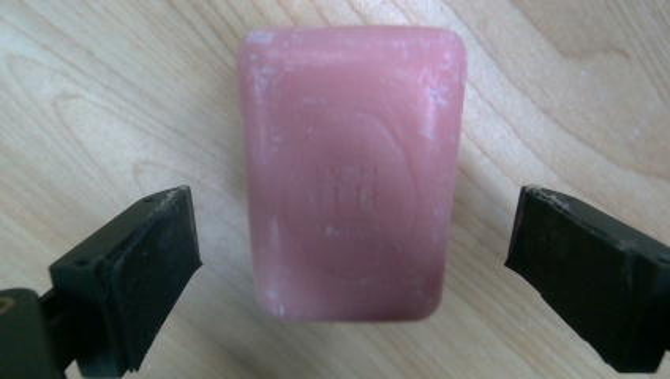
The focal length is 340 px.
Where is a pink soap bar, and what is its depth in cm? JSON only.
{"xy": [353, 90], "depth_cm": 7.1}
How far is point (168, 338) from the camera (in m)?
0.130
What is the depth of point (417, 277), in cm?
8.2
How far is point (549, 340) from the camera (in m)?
0.125
